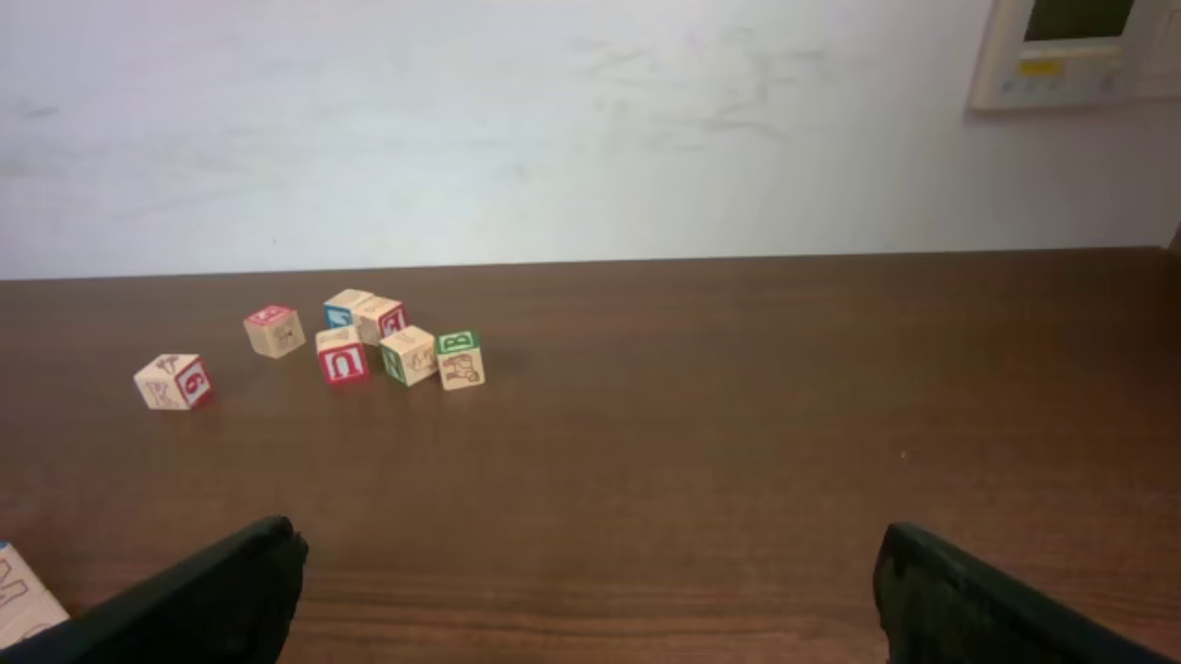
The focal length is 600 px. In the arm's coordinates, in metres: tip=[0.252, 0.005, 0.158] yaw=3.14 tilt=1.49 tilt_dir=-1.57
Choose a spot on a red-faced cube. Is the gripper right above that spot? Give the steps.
Red-faced cube: at (338, 342)
Where the gripper would land: below the image
Gap right in the image ≈ -0.190 m
Gap up in the image ≈ 0.314 m
Image right, in the arm's axes = (cos(yaw), sin(yaw)) = (cos(3.14), sin(3.14)) = (-1.000, 0.002)
Image up, in the arm's axes = (-sin(yaw), cos(yaw)) = (-0.002, -1.000)
Move = gap right · image right + gap up · image up = -0.190 · (-1.000, 0.002) + 0.314 · (-0.002, -1.000) = (0.189, -0.314) m
Goal = tip + move = (0.252, 0.005) + (0.189, -0.314) = (0.441, -0.309) m
Length of the move = √(0.189² + (-0.314)²) = 0.366 m
Lined up (within 0.02 m)? 0.366 ≥ 0.02, so no
